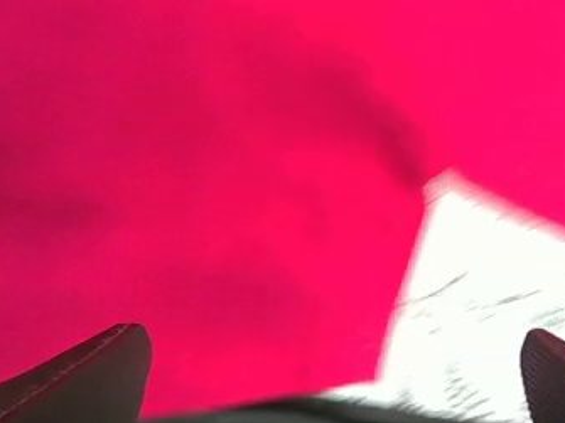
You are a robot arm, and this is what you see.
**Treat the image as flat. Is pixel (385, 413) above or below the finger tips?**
Below

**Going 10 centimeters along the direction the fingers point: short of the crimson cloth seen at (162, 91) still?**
No

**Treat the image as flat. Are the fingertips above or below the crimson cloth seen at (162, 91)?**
Below

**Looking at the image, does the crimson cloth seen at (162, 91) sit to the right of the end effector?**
No

